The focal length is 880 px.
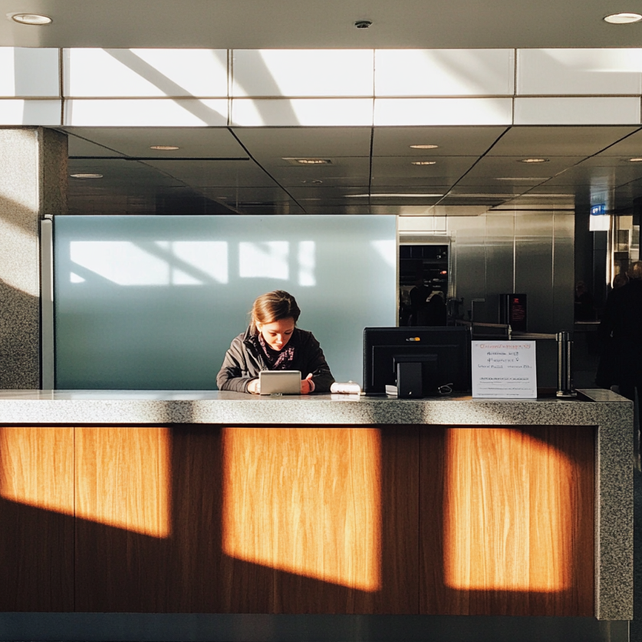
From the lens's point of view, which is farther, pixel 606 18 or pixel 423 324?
pixel 423 324

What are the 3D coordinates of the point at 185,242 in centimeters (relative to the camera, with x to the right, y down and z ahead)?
(-103, -60, 673)

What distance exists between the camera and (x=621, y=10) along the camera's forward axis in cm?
426

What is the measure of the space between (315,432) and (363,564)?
27.6 inches

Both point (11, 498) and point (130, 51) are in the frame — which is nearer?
point (11, 498)

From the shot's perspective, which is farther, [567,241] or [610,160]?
[567,241]

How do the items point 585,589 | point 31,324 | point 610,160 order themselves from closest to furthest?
point 585,589, point 31,324, point 610,160

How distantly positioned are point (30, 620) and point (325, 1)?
337 cm

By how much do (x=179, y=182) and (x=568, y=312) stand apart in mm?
8403

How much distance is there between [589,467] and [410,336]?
1105mm

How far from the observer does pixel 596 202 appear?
46.1ft

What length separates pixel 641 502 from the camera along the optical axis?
737cm

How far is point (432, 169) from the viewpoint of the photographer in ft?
32.0

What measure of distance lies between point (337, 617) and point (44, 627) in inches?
58.6

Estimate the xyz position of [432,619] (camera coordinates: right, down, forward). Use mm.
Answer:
(553, 1484, 4380)

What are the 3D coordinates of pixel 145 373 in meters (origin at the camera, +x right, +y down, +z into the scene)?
(-1.34, 0.40, 6.72)

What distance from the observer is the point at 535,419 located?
4289 mm

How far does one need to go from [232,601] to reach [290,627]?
1.04ft

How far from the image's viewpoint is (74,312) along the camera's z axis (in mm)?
6610

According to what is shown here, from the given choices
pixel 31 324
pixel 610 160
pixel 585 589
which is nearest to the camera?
pixel 585 589

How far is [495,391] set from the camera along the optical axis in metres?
4.45

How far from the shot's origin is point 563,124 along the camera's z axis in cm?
672

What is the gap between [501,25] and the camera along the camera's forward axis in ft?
14.7
